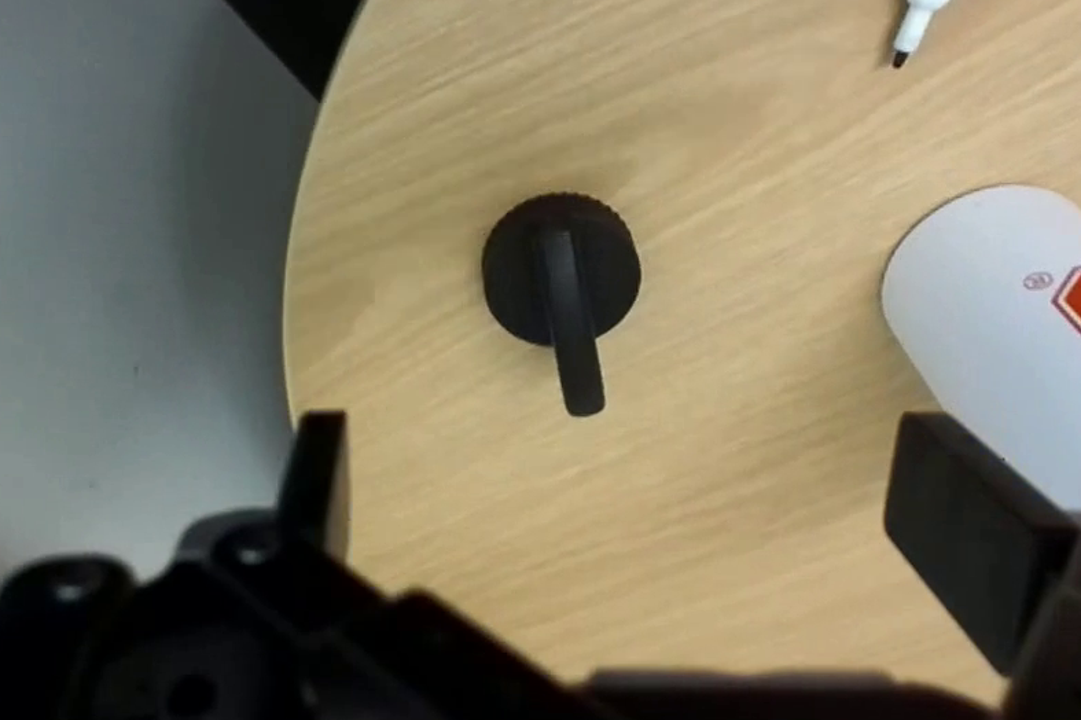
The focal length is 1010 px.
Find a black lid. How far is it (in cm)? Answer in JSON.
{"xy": [522, 279], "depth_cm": 43.2}
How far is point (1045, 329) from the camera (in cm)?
36.4
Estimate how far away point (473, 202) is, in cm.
43.6
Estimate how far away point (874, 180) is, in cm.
43.2
